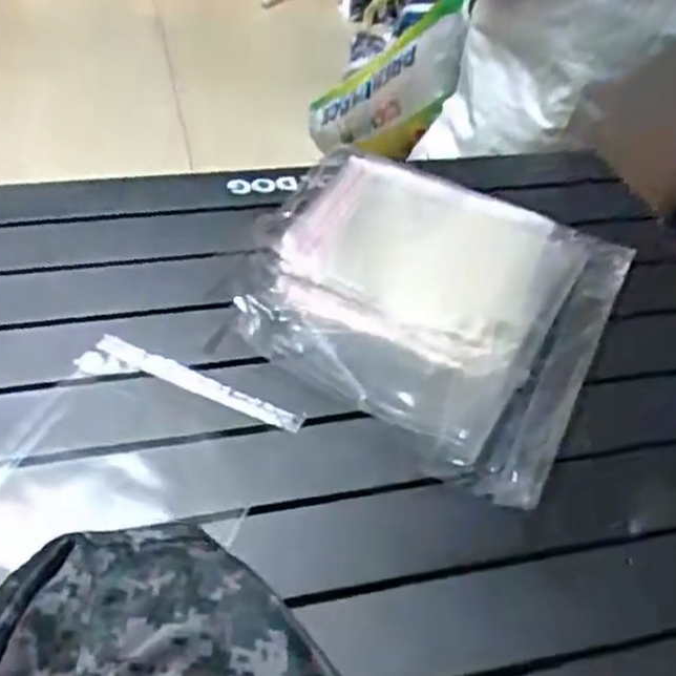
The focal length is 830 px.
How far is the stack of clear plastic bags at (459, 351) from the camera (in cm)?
61.5
